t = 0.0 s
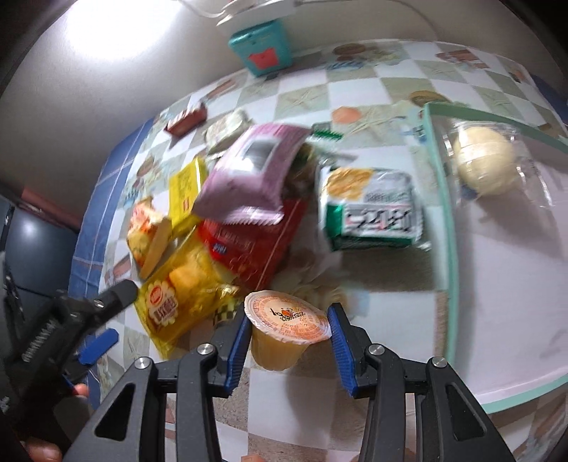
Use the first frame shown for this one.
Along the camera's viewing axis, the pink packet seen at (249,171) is 11.0 cm out.
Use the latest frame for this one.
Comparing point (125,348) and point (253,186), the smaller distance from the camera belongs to point (253,186).
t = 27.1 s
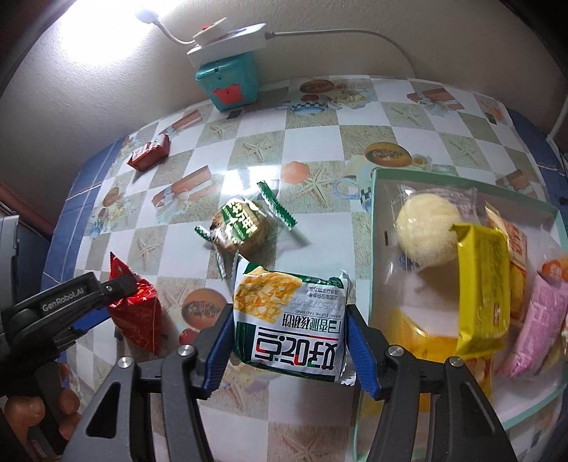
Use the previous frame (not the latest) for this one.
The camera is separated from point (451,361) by 8.2 cm.
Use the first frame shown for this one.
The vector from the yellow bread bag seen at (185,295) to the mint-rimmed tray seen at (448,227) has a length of 17.9 cm.
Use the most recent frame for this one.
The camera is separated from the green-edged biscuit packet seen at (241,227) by 17.8 cm.
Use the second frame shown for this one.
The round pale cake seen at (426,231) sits 12.8 cm from the camera.
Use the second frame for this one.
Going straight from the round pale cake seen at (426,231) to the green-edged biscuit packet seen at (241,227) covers 14.2 cm.
